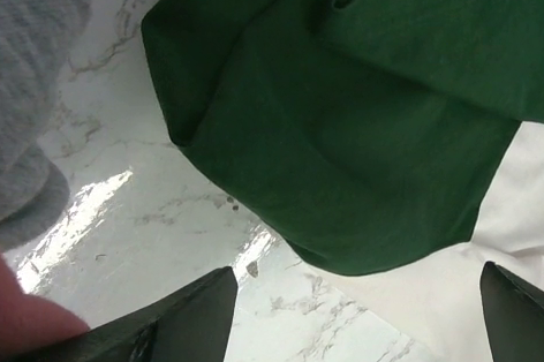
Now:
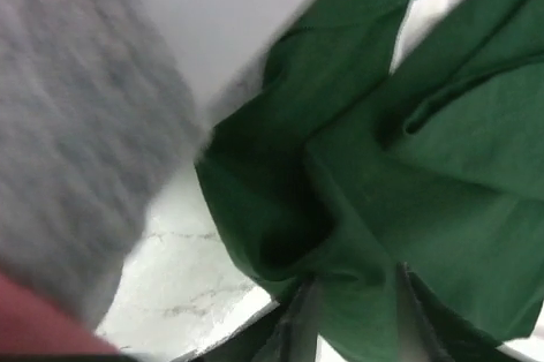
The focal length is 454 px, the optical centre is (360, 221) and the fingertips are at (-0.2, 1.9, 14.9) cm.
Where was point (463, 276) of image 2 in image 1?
[404, 176]
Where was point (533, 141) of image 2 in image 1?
[452, 40]
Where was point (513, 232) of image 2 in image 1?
[444, 136]
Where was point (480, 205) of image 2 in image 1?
[410, 104]
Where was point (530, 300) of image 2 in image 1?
[467, 206]
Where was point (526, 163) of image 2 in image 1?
[448, 60]
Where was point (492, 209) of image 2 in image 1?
[422, 108]
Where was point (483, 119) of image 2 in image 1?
[404, 13]
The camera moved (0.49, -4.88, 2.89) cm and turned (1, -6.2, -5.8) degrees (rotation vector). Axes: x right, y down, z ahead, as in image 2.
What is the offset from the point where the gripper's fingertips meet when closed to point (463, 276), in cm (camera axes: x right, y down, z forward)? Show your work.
In image 1: (404, 176)
Lens distortion: small
Without the rotation = (404, 176) rotated by (-1, 6.2, 5.8) degrees = (458, 191)
Disparity in y = 191 - 276 = -85 px
Pixels from centre = 191 - 221 = -30 px
Depth = (focal length * move down - pixels from centre * move ahead) / disparity = (454 * (-4.88) - (-30) * 2.89) / (-85) = (-2215.52 - (-86.7)) / (-85) = -2128.82 / (-85) = 25.0 cm
Right of the camera = (x - centre x) * depth / focal length = (463 - 360) * 25.0 / 454 = 5.7 cm
Down from the camera = (y - centre y) * depth / focal length = (276 - 221) * 25.0 / 454 = 3.0 cm
From the fingertips = (right, down, depth) - fingertips = (5.7, 3.0, 25.0) - (-0.2, 1.9, 14.9) = (5.9, 1.1, 10.1) cm
Between the fingers? no
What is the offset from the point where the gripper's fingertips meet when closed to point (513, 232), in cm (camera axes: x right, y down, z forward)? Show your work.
In image 1: (444, 136)
Lens distortion: small
Without the rotation = (444, 136) rotated by (-1, 6.2, 5.8) degrees = (504, 154)
Disparity in y = 154 - 232 = -78 px
Pixels from centre = 154 - 221 = -67 px
Depth = (focal length * move down - pixels from centre * move ahead) / disparity = (454 * (-4.88) - (-67) * 2.89) / (-78) = (-2215.52 - (-193.63)) / (-78) = -2021.89 / (-78) = 25.9 cm
Right of the camera = (x - centre x) * depth / focal length = (513 - 360) * 25.9 / 454 = 8.7 cm
Down from the camera = (y - centre y) * depth / focal length = (232 - 221) * 25.9 / 454 = 0.6 cm
From the fingertips = (right, down, depth) - fingertips = (8.7, 0.6, 25.9) - (-0.2, 1.9, 14.9) = (8.9, -1.3, 11.0) cm
Between the fingers? no
